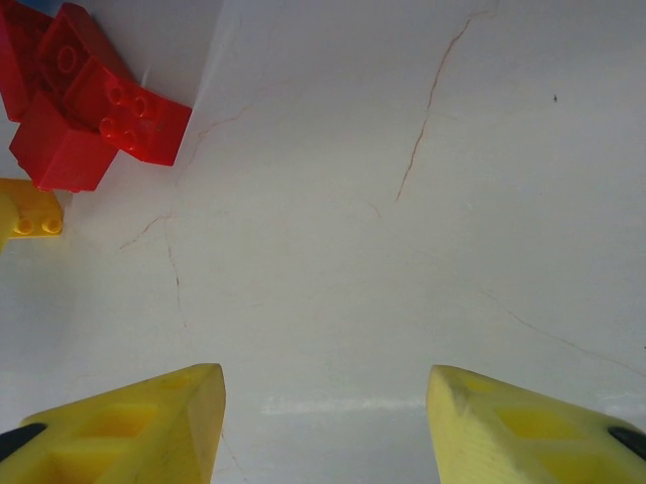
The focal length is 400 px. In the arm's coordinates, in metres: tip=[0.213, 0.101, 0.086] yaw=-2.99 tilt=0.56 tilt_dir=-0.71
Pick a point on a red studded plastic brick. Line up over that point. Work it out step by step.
Red studded plastic brick: pixel (64, 155)
Spot straight below the gripper: (395, 315)
Gap right in the picture ≈ -0.159 m
Gap up in the picture ≈ 0.071 m
Picture right, in the arm's axes = (cos(yaw), sin(yaw)) = (cos(-2.99), sin(-2.99)) = (-0.989, -0.151)
Picture up, in the arm's axes = (-sin(yaw), cos(yaw)) = (0.151, -0.989)
Move = gap right × picture right + gap up × picture up = -0.159 × (-0.989, -0.151) + 0.071 × (0.151, -0.989) = (0.168, -0.046) m
New position = tip + move = (0.213, 0.101) + (0.168, -0.046) = (0.381, 0.055) m
Distance to move = √(0.168² + (-0.046)²) = 0.174 m
Lined up to begin with (within 0.02 m)? 0.174 ≥ 0.02, so no
